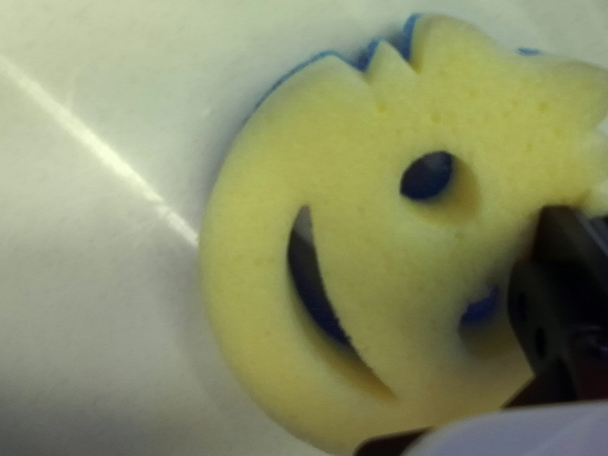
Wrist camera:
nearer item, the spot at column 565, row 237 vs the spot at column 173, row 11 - The spot at column 565, row 237.
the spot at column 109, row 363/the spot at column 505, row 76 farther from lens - The spot at column 109, row 363.
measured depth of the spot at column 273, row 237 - 161mm.
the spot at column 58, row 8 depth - 169mm.
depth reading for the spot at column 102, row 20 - 172mm.
